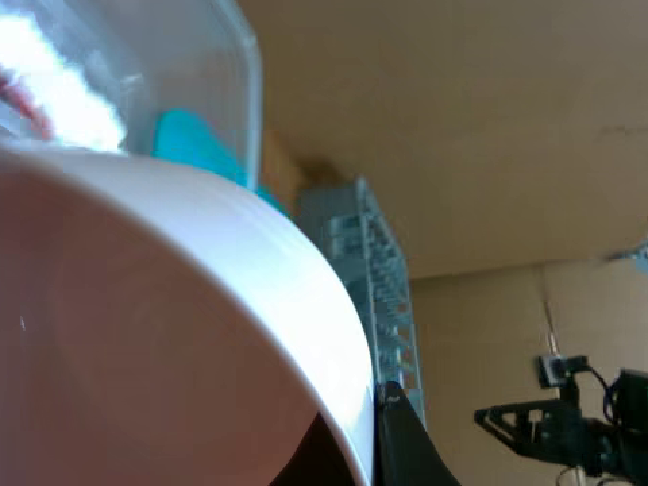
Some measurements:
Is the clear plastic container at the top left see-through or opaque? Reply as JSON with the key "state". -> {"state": "see-through"}
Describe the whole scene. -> A smooth, pale, curved item fills the lower left, very close to the camera, with dark gripper fingers at its edge. Behind it are a clear plastic container, something teal and a grey slotted basket against a tan surface. Black mechanical equipment with cables is at the lower right.
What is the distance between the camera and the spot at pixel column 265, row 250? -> ~85 millimetres
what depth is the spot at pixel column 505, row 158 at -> ~721 millimetres
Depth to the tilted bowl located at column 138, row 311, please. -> ~134 millimetres
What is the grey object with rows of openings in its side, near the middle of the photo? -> It looks like a grey plastic basket or crate with slotted sides.
